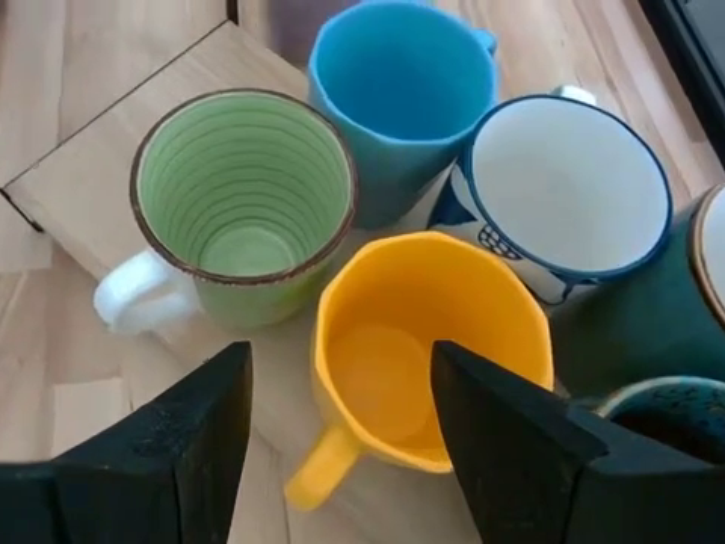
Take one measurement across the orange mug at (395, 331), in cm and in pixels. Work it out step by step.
Actual size ≈ 8.3 cm
Edge pixels: (371, 242), (434, 473)
Size in pixels = √((434 - 371)² + (473 - 242)²) = 239 px
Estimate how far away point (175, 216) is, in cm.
22.1
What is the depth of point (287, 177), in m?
0.233
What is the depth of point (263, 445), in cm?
29.8
